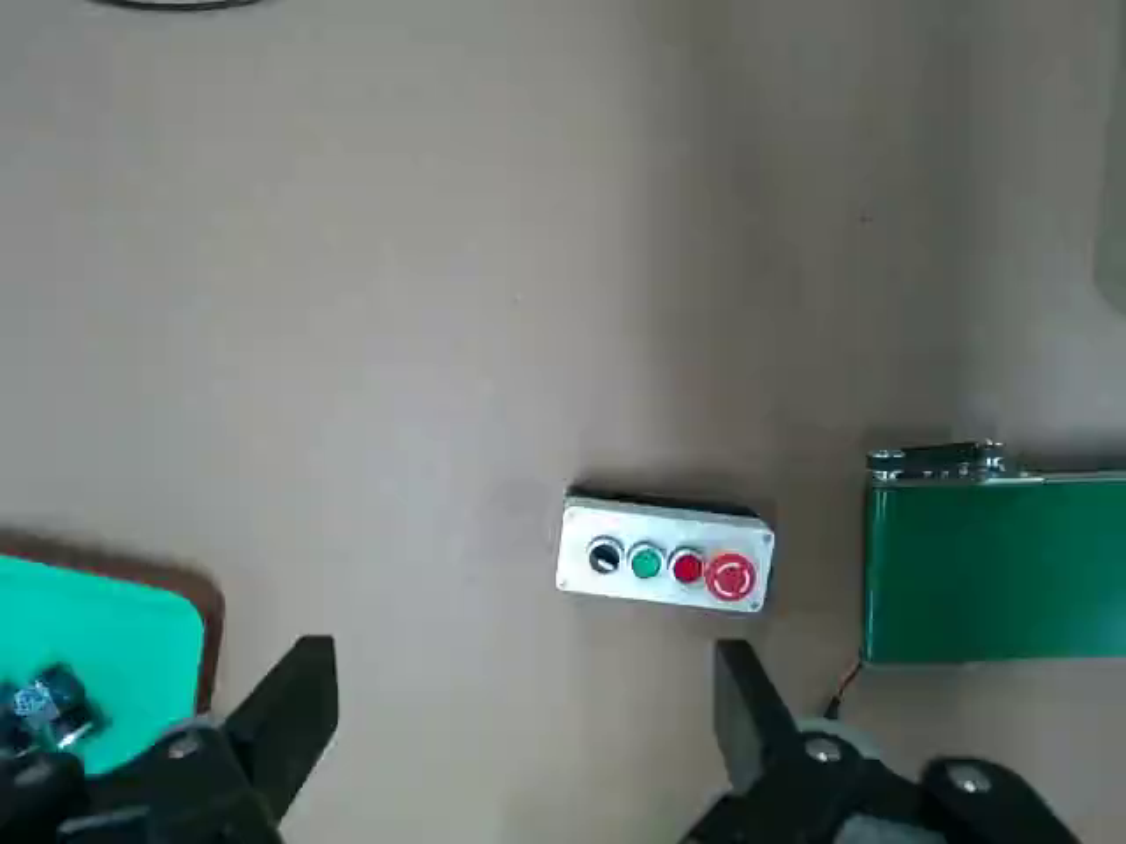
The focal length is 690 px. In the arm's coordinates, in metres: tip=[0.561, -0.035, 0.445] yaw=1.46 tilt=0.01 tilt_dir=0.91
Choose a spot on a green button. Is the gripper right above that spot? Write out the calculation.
Green button: pixel (646, 561)
Spot straight below the gripper: (559, 421)
Offset right in the picture ≈ 0.070 m
Offset up in the picture ≈ -0.103 m
Picture right, in the arm's axes = (cos(yaw), sin(yaw)) = (cos(1.46), sin(1.46)) = (0.111, 0.994)
Picture up, in the arm's axes = (-sin(yaw), cos(yaw)) = (-0.994, 0.111)
Move = offset right · picture right + offset up · picture up = 0.070 · (0.111, 0.994) + (-0.103) · (-0.994, 0.111) = (0.110, 0.058) m
New position = tip + move = (0.561, -0.035) + (0.110, 0.058) = (0.671, 0.023) m
Length of the move = √(0.110² + 0.058²) = 0.124 m
Lined up (within 0.02 m)? 0.124 ≥ 0.02, so no
